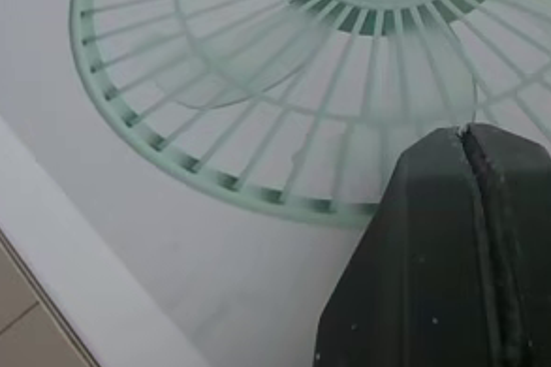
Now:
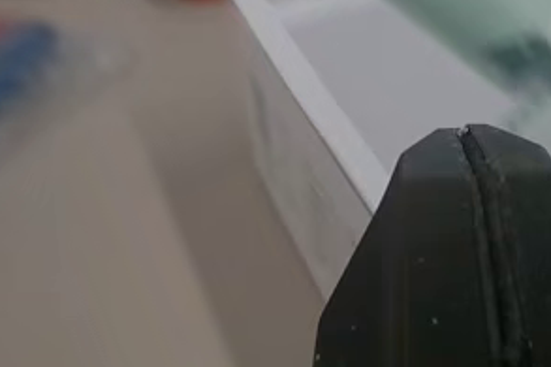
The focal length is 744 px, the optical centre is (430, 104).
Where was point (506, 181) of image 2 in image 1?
on the gripper
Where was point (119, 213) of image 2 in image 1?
out of view
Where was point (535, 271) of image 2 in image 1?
on the gripper
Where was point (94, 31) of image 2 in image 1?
out of view
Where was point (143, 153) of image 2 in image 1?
out of view
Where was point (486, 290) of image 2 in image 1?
on the gripper
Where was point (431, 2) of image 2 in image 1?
out of view
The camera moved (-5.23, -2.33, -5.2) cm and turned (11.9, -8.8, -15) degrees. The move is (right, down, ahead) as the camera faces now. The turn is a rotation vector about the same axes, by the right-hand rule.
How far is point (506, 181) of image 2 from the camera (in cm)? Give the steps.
Same point in image 1: it moves with the camera, so can't triangulate
Depth ~ 7.5 cm
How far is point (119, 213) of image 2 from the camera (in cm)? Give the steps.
Same point in image 1: out of view, so can't triangulate
Depth ~ 28.6 cm
